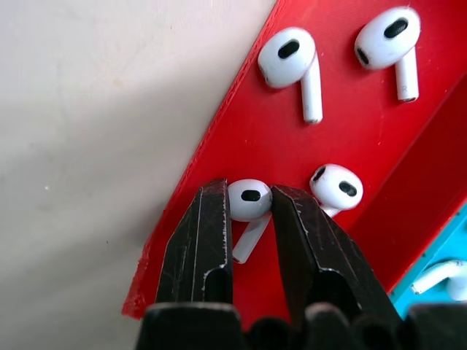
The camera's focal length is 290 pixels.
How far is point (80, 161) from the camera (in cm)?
10.0
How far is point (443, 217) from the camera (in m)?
0.085
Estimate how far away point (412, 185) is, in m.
0.100
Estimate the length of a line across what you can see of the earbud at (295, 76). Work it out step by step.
Real size ≈ 1.8 cm
Endpoints: (266, 82), (319, 72)
Apparent size = √((319 - 266)² + (82 - 72)²) = 54 px
